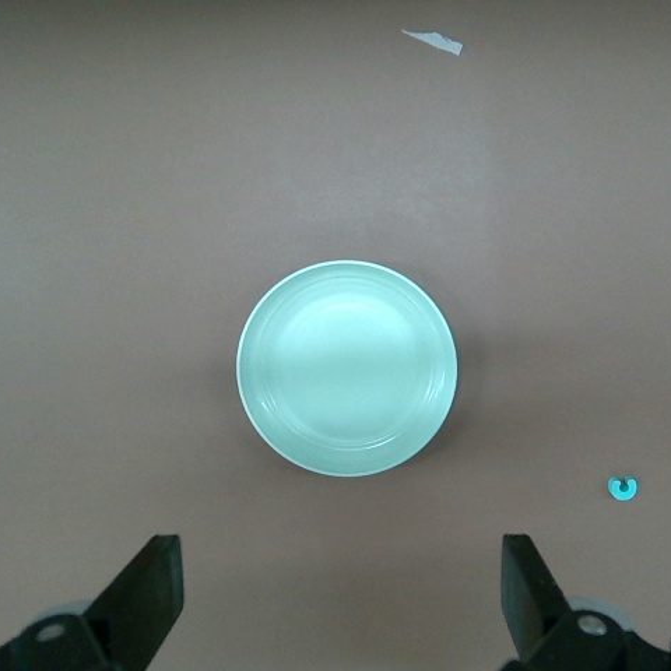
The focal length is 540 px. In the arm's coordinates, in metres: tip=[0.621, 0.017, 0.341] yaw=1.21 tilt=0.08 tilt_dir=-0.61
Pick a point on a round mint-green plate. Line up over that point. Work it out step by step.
Round mint-green plate: at (347, 355)
Going straight down, the gripper lands at: (373, 347)
Offset right in the image: about -0.025 m
Offset up in the image: about -0.007 m
Image right, in the arm's axes = (cos(yaw), sin(yaw)) = (cos(1.21), sin(1.21)) = (0.353, 0.936)
Image up, in the arm's axes = (-sin(yaw), cos(yaw)) = (-0.936, 0.353)
Move = offset right * image right + offset up * image up = -0.025 * (0.353, 0.936) + (-0.007) * (-0.936, 0.353) = (-0.002, -0.026) m
New position = tip + move = (0.621, 0.017) + (-0.002, -0.026) = (0.619, -0.009) m
Distance to move = sqrt((-0.002)^2 + (-0.026)^2) = 0.026 m
Lined up before the move (within 0.02 m)? 0.026 >= 0.02, so no
